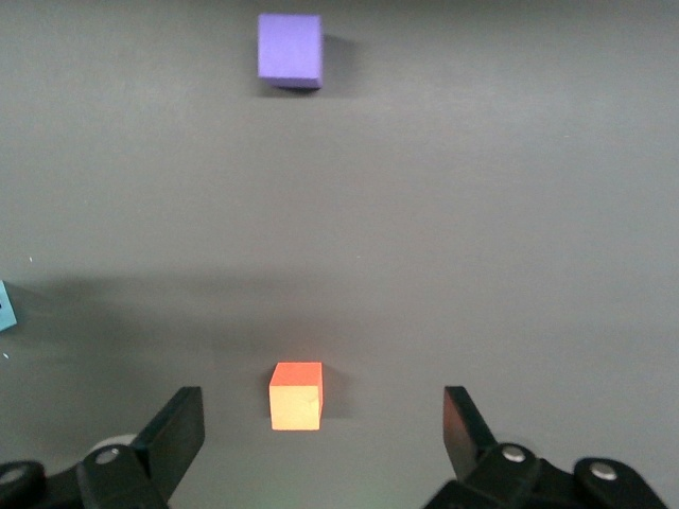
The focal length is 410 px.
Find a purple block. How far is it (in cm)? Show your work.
Location: (291, 37)
Opposite edges: (258, 51), (321, 51)
Size in the image = 321 - 258 = 63 px
True size ≈ 6.6 cm
Depth = focal length × true size / size in the image = 410 × 6.6 / 63 = 43.0 cm
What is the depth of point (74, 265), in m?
0.537
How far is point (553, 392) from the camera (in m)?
0.564
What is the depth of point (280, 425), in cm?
51.7
